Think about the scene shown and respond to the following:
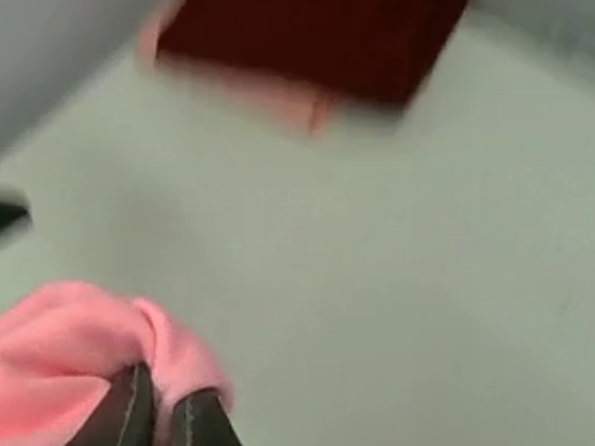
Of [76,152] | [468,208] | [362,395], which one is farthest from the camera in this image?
[76,152]

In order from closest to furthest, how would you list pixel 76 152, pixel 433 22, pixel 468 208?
pixel 468 208 → pixel 433 22 → pixel 76 152

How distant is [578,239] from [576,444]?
0.520 feet

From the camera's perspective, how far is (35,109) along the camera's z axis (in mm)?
892

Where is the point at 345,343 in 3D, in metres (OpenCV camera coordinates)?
(0.035, 0.092, 0.647)

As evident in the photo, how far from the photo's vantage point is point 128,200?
30.45 inches

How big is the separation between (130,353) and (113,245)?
61.7cm

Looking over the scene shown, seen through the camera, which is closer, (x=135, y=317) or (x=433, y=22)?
(x=135, y=317)

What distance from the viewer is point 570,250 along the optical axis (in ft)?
2.13

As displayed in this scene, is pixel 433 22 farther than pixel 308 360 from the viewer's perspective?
Yes

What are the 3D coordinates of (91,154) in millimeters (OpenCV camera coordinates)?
(-200, -66, 817)

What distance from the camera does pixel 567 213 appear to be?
0.67m

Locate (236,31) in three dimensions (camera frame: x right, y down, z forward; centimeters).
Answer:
(-5.7, -17.3, 78.6)

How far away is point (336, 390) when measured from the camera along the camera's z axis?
0.63 metres

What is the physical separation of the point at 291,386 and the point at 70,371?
49.8 centimetres

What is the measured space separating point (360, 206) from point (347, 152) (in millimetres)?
59

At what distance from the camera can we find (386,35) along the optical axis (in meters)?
0.75

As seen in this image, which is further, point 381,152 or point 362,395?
point 381,152

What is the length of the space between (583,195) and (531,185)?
39 millimetres

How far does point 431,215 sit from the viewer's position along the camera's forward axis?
2.270 ft

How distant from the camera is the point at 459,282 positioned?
25.75 inches

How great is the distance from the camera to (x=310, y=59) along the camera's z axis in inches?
29.61
